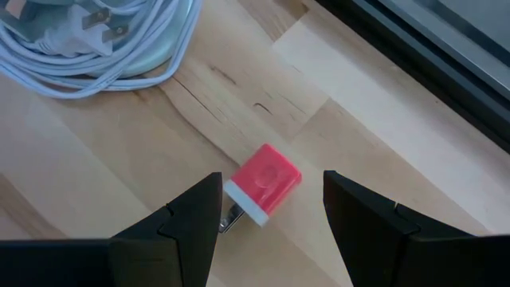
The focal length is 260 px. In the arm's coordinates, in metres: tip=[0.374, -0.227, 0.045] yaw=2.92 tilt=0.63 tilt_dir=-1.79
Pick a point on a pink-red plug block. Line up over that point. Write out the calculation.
Pink-red plug block: at (266, 178)
Spot straight below the gripper: (274, 189)
Offset right in the image ≈ -0.003 m
Offset up in the image ≈ 0.005 m
Image right, in the arm's axes = (cos(yaw), sin(yaw)) = (cos(2.92), sin(2.92)) = (-0.976, 0.220)
Image up, in the arm's axes = (-sin(yaw), cos(yaw)) = (-0.220, -0.976)
Move = offset right · image right + offset up · image up = -0.003 · (-0.976, 0.220) + 0.005 · (-0.220, -0.976) = (0.002, -0.006) m
New position = tip + move = (0.374, -0.227) + (0.002, -0.006) = (0.376, -0.233) m
Length of the move = √(0.002² + (-0.006)²) = 0.006 m
Lined up to begin with (within 0.02 m)? 0.006 < 0.02, so yes
